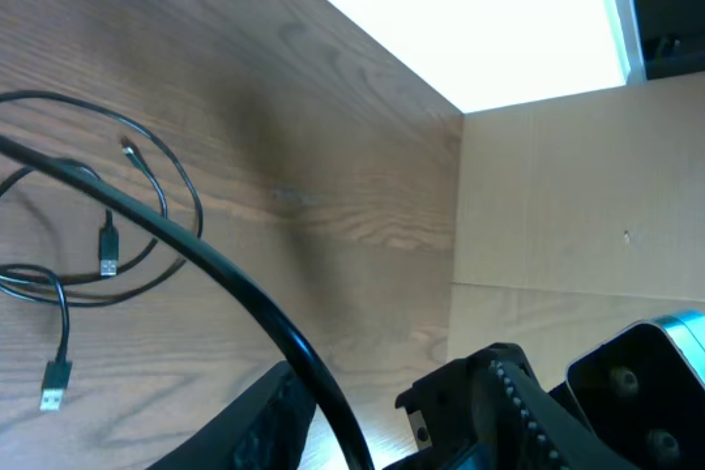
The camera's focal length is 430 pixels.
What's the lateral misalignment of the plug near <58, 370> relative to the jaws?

left 29.4 centimetres

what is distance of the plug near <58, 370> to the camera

36.4 centimetres

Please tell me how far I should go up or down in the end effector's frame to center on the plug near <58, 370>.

down 19.3 centimetres

